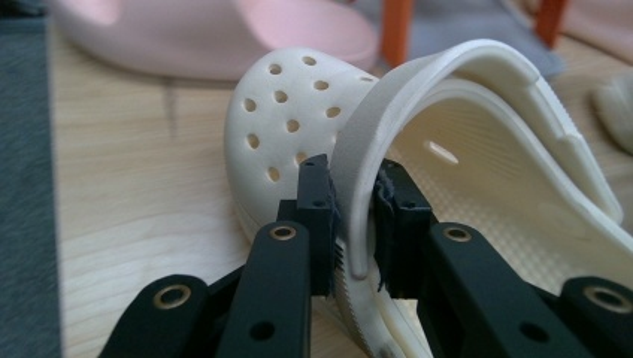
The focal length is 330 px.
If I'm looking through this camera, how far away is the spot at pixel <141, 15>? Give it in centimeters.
21.4cm

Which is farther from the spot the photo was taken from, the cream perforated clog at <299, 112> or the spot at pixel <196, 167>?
The spot at pixel <196, 167>

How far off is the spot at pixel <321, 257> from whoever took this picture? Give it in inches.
3.1in

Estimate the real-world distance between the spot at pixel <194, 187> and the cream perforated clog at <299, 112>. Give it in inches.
3.9in

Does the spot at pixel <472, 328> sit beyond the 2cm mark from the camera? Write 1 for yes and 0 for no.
1

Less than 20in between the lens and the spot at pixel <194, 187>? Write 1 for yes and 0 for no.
1

